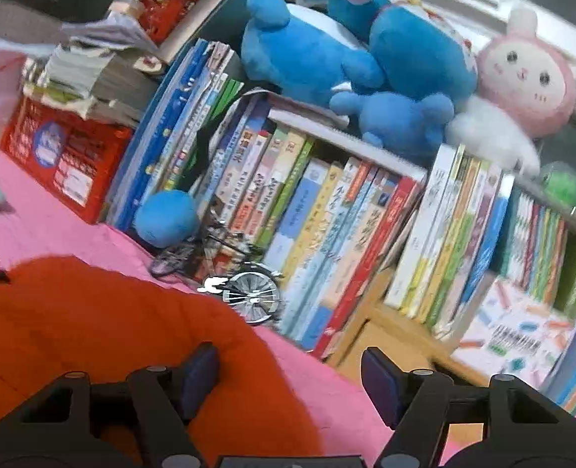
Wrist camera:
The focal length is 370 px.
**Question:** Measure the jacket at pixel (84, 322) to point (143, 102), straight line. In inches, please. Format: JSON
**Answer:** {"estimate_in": 17}

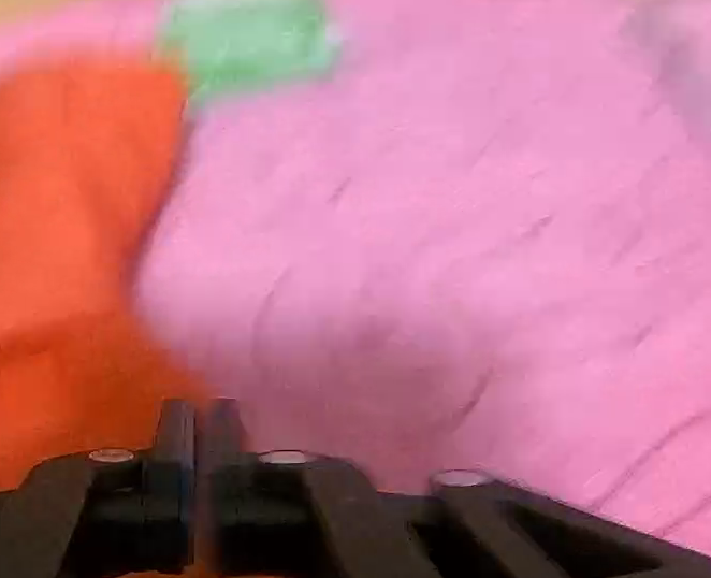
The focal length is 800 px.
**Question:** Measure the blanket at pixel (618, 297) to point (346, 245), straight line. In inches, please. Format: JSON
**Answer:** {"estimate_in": 4}

